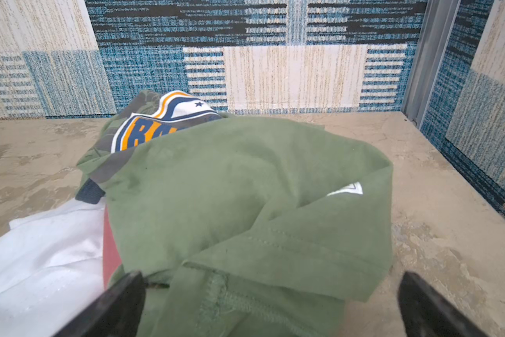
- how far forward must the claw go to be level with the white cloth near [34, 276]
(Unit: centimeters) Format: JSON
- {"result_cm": 5.8}
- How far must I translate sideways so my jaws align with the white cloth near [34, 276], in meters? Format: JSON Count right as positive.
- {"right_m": -0.155}
